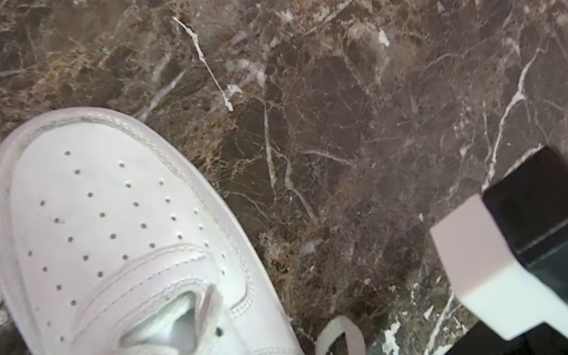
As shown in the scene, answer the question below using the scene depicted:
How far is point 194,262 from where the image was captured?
5.86 inches

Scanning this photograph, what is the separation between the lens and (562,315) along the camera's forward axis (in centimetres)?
12.3

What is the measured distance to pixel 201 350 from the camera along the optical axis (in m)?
0.136

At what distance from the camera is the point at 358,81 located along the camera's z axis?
0.278m

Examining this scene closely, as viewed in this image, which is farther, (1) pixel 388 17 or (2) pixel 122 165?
(1) pixel 388 17

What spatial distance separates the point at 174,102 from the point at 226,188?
5.1 cm

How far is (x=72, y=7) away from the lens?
7.90 inches

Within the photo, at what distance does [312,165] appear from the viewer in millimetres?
253

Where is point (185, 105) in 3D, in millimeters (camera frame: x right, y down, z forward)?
(-53, -36, 221)

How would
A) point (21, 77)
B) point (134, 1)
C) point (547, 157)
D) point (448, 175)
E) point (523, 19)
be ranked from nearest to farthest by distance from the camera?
1. point (547, 157)
2. point (21, 77)
3. point (134, 1)
4. point (448, 175)
5. point (523, 19)

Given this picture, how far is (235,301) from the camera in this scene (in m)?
0.162

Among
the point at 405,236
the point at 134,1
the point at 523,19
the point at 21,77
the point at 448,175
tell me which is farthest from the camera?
the point at 523,19

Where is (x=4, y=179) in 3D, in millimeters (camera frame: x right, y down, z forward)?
(-96, 1, 140)

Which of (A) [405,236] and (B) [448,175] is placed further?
(B) [448,175]

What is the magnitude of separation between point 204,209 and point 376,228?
136mm

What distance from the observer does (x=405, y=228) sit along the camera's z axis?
282 mm

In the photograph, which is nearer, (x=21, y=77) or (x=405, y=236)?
(x=21, y=77)

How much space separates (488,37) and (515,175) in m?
0.265

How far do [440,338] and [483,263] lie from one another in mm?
189

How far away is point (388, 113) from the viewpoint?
11.30 inches

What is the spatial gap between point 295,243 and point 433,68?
17.0 centimetres

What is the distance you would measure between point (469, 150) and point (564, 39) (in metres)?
0.184

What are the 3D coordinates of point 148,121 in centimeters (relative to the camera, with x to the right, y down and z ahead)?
(-7.0, -2.7, 21.1)
